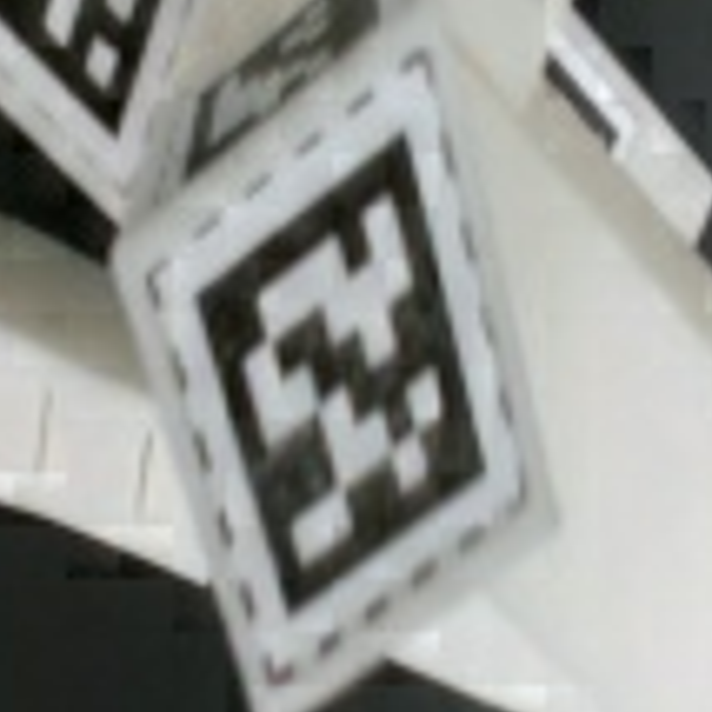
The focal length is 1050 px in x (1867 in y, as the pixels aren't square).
Question: Determine whether the white slab at (662, 529) or the tagged cube at (356, 342) is closer to the camera.
Answer: tagged cube

Question: What is the depth value of the point at (535, 695), in centimeters? Number only.
Answer: 22.2

Question: For this image, determine the depth of the point at (695, 196). I need it in centimeters. Number only.
Answer: 19.9

Question: camera to the point at (602, 123) distance pls
I need it in centimeters. Number only.
Answer: 19.9

Question: Estimate, in the real 3D scene, the distance from the white slab at (662, 529) to the point at (535, 695). I need it in centimeters. Number only.
Answer: 9.3

Question: Quick one: depth of the point at (568, 222), in centimeters? Number only.
Answer: 12.2

